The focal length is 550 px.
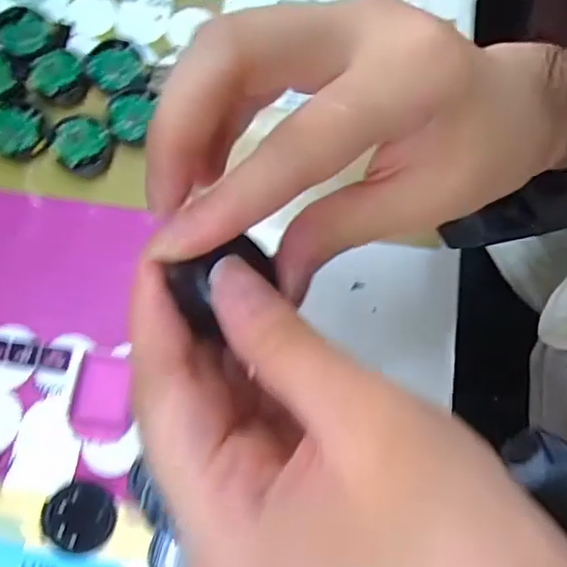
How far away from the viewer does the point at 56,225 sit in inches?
10.62

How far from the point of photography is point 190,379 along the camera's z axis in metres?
0.122

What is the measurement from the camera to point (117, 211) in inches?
10.71

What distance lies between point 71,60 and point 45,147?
4.9 cm

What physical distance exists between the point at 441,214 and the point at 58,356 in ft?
0.615

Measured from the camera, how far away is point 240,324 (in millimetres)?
126

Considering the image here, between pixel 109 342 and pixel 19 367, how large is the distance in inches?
1.60

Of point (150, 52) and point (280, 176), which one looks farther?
point (150, 52)

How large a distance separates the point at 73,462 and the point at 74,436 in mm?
11

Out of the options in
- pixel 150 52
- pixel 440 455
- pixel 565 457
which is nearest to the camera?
pixel 440 455

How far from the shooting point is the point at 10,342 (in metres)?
0.257

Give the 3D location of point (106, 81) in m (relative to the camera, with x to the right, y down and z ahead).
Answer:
(-0.091, -0.104, 0.283)

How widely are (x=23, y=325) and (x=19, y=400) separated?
34mm

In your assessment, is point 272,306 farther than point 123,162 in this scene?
No

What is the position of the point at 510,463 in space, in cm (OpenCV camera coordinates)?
(7.7, 6.1, 18.8)

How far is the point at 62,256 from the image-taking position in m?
0.267

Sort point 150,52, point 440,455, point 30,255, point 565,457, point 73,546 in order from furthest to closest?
point 150,52
point 30,255
point 73,546
point 565,457
point 440,455

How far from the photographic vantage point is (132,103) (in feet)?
0.914

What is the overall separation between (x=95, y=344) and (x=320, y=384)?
16.9cm

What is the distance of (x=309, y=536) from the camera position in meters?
0.105

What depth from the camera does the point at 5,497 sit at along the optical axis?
24.0 cm

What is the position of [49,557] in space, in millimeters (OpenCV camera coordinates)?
(-96, 113, 232)

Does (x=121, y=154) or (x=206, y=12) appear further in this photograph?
(x=206, y=12)
